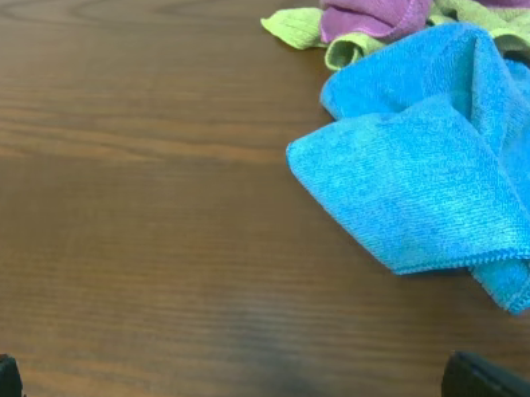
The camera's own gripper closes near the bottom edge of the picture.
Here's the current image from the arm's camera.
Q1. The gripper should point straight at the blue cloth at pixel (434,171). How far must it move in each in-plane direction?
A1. 11.1 centimetres right and 0.2 centimetres up

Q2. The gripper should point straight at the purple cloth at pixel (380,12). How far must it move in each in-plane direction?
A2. 11.4 centimetres right and 8.3 centimetres up

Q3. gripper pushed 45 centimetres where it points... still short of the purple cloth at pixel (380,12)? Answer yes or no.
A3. No

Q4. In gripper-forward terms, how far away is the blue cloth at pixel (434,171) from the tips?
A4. Approx. 15.4 centimetres

